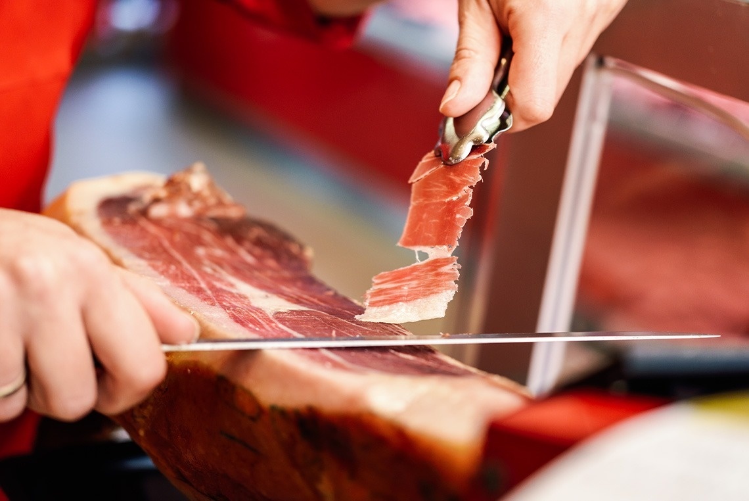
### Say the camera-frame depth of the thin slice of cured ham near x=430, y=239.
Roughly 56.0 cm

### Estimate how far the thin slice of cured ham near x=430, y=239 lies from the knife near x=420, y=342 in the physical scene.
Roughly 6.8 cm

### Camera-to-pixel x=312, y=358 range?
Roughly 50.7 cm

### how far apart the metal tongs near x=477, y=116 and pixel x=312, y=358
Roughly 15.4 cm

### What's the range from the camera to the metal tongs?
Roughly 56.8 cm

